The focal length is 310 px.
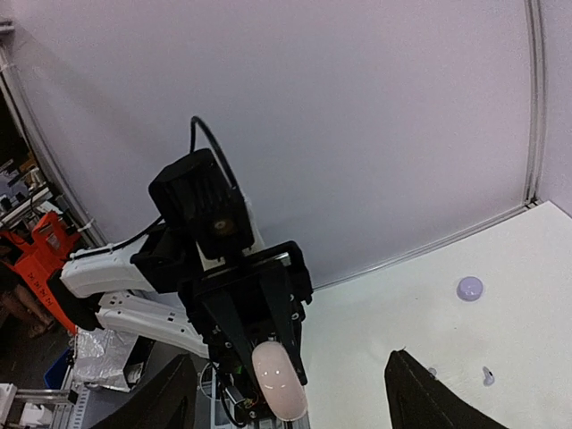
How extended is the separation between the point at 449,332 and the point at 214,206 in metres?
0.465

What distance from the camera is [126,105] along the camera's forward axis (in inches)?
17.51

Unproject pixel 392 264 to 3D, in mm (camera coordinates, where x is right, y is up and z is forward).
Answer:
(225, -108, 621)

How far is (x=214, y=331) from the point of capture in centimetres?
23.0

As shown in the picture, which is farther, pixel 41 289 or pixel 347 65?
pixel 41 289

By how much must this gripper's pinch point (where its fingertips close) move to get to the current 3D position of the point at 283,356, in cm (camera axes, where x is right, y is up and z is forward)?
(-0.3, -2.4, 5.9)

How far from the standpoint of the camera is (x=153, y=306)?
0.430m

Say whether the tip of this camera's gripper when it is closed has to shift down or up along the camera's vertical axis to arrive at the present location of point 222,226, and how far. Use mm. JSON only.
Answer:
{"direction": "up", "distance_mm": 45}

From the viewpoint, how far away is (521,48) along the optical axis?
1.458 ft

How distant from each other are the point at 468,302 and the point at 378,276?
194 mm

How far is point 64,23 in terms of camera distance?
349 millimetres

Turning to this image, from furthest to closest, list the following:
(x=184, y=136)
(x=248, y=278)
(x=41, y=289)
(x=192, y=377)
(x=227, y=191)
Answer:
(x=41, y=289)
(x=184, y=136)
(x=248, y=278)
(x=227, y=191)
(x=192, y=377)

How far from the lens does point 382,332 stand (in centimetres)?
49.0

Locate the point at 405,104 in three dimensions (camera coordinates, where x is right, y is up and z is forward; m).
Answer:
(0.213, 0.198, 0.500)

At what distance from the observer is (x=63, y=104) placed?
1.382 feet

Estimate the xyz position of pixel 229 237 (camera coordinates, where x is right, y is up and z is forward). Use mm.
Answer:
(-36, -14, 186)

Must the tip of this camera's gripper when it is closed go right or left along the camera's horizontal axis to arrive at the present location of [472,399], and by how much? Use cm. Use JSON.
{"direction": "right", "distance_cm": 27.0}

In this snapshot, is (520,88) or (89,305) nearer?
(89,305)

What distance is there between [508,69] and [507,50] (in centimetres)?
4.1

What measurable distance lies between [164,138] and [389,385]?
0.503m

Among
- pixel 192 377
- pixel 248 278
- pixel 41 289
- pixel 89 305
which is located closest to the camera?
pixel 192 377

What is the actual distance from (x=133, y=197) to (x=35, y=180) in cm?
380.6

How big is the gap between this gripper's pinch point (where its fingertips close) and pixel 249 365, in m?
0.086

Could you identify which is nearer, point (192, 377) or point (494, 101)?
point (192, 377)

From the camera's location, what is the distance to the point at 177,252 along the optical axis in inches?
11.85

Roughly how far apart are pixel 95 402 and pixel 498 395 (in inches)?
30.62

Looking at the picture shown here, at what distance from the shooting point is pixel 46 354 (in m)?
1.780
